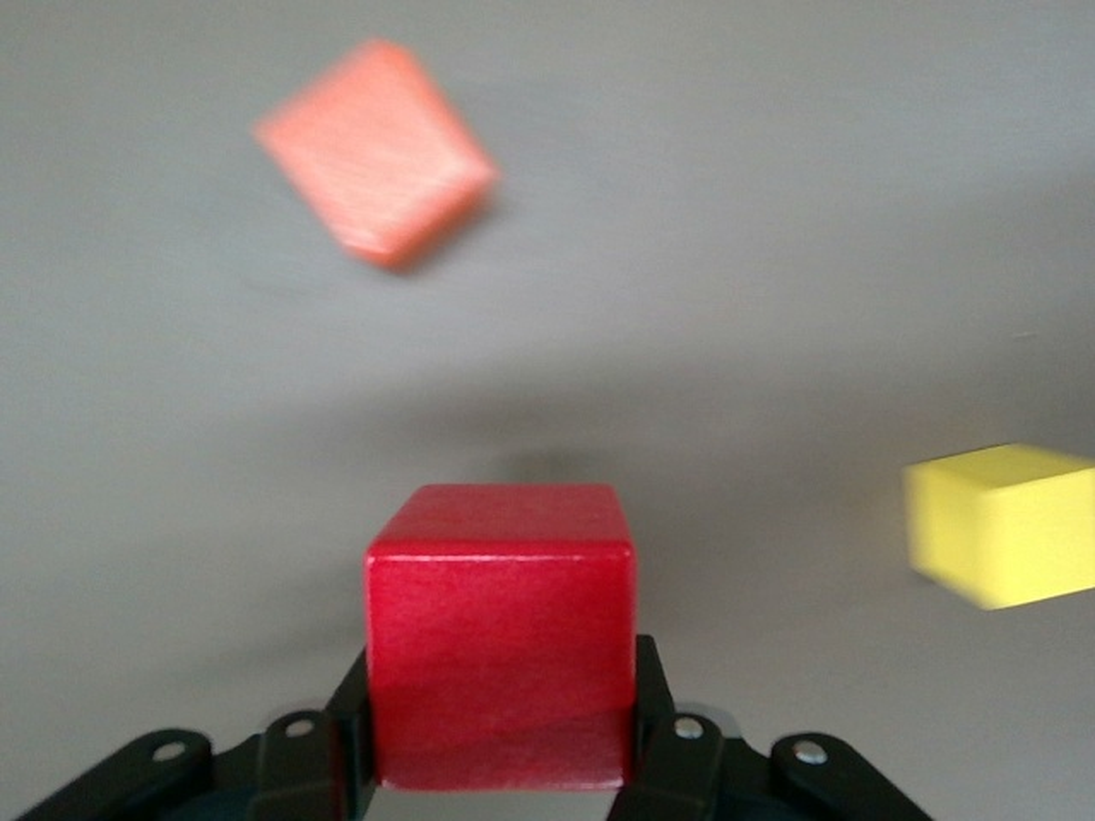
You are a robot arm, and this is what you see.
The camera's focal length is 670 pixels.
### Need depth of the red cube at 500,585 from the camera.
About 123 mm.

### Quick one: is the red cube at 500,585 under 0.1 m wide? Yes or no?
Yes.

